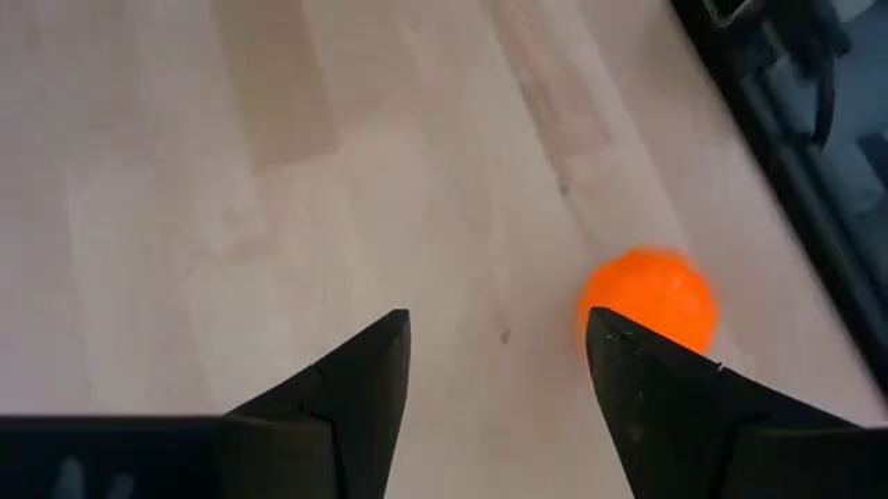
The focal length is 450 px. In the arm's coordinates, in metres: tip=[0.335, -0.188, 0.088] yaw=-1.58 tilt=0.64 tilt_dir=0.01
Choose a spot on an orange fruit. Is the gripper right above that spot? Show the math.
Orange fruit: pixel (645, 284)
Going straight down, the gripper lands at: (474, 358)
Gap right in the picture: about 0.063 m
Gap up in the picture: about 0.024 m
Picture right, in the arm's axes = (cos(yaw), sin(yaw)) = (cos(-1.58), sin(-1.58)) = (-0.009, -1.000)
Picture up, in the arm's axes = (-sin(yaw), cos(yaw)) = (1.000, -0.009)
Move = gap right * picture right + gap up * picture up = 0.063 * (-0.009, -1.000) + 0.024 * (1.000, -0.009) = (0.023, -0.063) m
Target = tip + move = (0.335, -0.188) + (0.023, -0.063) = (0.358, -0.251) m
Length of the move = sqrt(0.023^2 + (-0.063)^2) = 0.067 m
Lined up (within 0.02 m)? 0.067 >= 0.02, so no
